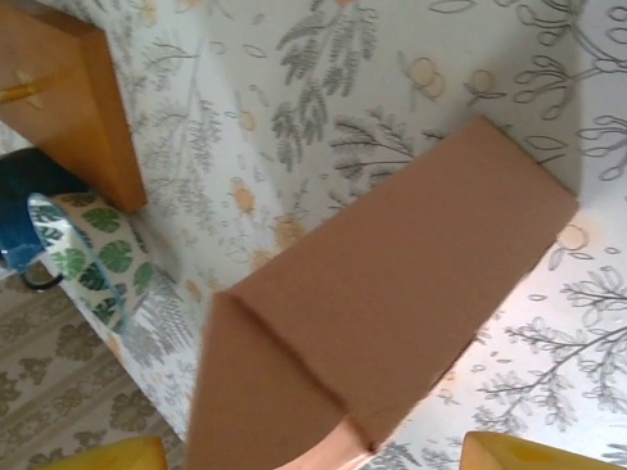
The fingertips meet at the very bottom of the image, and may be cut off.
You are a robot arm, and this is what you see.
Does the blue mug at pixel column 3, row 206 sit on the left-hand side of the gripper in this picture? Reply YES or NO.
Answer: YES.
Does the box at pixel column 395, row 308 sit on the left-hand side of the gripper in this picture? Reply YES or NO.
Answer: NO.
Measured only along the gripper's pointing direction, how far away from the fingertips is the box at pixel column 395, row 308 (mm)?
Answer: 23
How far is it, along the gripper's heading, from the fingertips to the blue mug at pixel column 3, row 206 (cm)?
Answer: 30
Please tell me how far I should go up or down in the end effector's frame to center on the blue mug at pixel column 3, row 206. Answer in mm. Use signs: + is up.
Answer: -47
